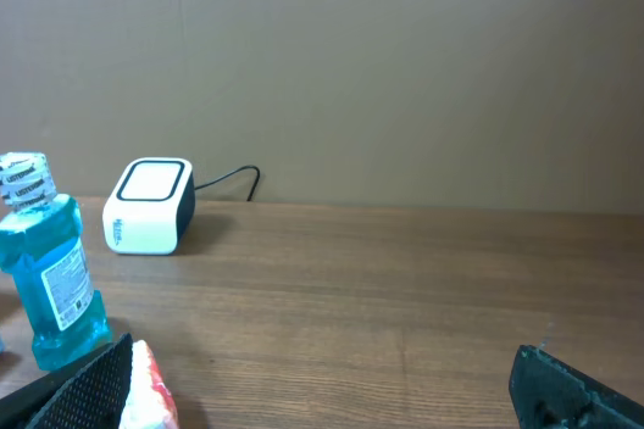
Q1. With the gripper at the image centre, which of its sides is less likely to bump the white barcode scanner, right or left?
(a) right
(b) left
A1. a

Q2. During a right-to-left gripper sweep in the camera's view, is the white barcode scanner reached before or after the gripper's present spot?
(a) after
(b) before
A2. a

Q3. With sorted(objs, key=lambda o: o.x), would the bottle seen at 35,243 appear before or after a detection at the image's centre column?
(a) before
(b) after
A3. a

